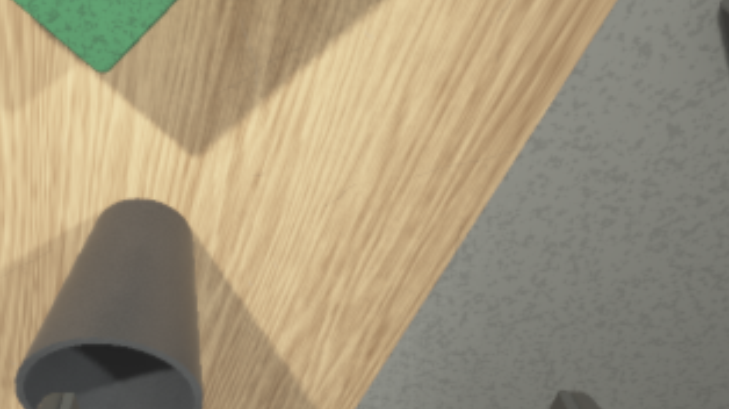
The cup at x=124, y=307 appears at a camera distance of 0.180 m.
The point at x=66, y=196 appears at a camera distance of 0.232 m.
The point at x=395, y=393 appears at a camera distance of 0.354 m.
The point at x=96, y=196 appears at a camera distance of 0.235 m.
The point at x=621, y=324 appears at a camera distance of 0.340 m.
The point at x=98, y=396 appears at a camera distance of 0.211 m.
